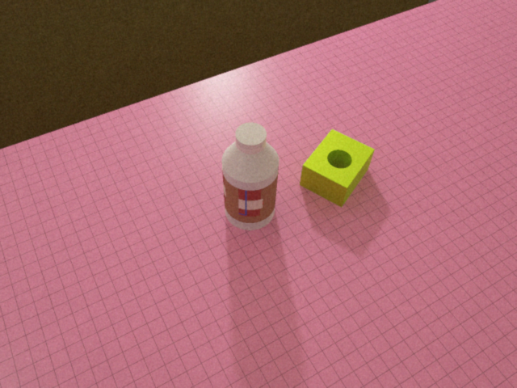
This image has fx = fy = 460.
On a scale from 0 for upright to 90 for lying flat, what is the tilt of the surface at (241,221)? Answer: 1 degree
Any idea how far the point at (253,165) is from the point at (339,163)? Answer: 161 mm
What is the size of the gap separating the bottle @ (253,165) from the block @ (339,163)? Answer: 41 mm
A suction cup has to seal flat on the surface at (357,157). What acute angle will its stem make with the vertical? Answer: 0 degrees
